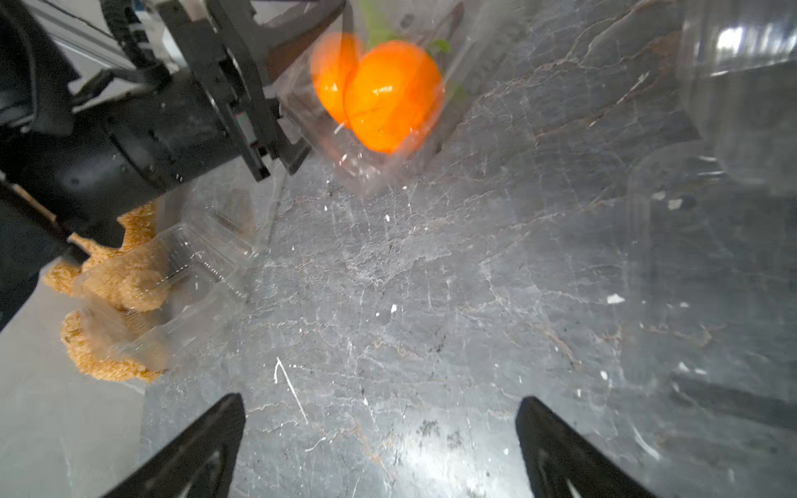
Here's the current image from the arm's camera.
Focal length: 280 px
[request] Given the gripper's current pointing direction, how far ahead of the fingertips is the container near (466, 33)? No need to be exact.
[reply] 18 cm or so.
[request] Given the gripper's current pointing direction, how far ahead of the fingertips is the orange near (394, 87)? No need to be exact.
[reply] 12 cm or so.
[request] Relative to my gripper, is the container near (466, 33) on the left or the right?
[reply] Right, as far as I can tell.
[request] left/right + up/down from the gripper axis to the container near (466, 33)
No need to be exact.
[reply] It's 6 cm to the right and 13 cm up.
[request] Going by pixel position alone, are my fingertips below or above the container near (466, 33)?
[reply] The fingertips appear below the container near (466, 33) in the photo.
